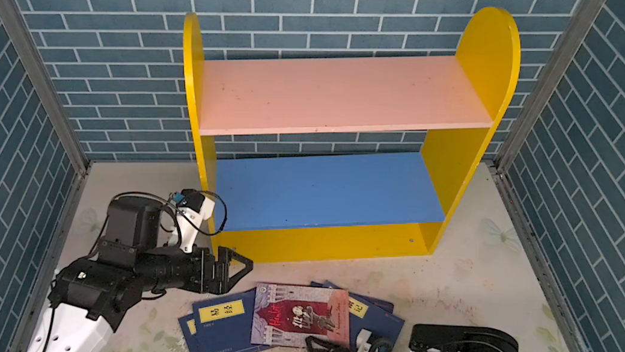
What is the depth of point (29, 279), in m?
1.042
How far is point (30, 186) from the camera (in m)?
1.036
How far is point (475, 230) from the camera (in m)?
1.105
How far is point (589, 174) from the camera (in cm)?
94.3
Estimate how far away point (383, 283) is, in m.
1.005
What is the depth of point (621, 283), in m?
0.850
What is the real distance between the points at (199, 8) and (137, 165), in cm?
50.5
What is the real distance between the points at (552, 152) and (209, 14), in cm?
86.7
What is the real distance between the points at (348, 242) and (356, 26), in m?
0.494
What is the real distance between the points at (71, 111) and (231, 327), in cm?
69.8
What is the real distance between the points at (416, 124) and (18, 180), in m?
0.851
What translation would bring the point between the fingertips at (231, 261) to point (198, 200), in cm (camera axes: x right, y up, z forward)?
-4.4, 10.0, -6.0
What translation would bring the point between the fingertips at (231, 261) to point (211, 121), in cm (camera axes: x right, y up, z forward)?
-3.5, 23.1, 0.6
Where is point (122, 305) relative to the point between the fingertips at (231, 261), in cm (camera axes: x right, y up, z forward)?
-10.5, -2.3, -21.6
